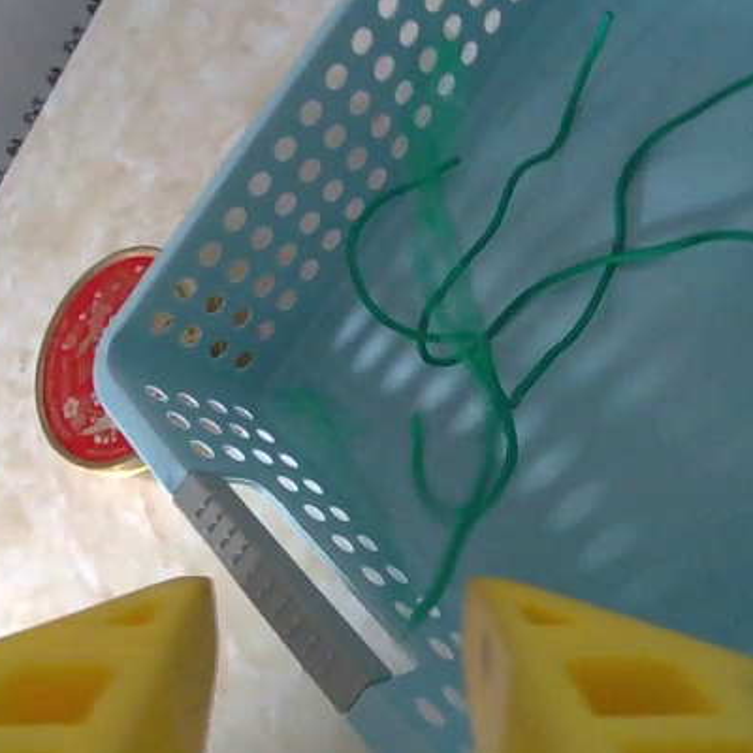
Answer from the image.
Q1. which way from the blue basket at 725,482 is the gripper in the image, left or right?
A1. Left.

Q2. To get the grey handle to the blue basket at 725,482, which way does it have to go in the frame: down or up?
A2. Up.

Q3. Is the blue basket at 725,482 positioned on the right or on the left of the grey handle, as seen in the image?
A3. Right.

Q4. After the gripper moves 4 cm in its pointing direction, are the fingertips beyond the point level with the blue basket at 725,482? Answer yes or no.
A4. No.

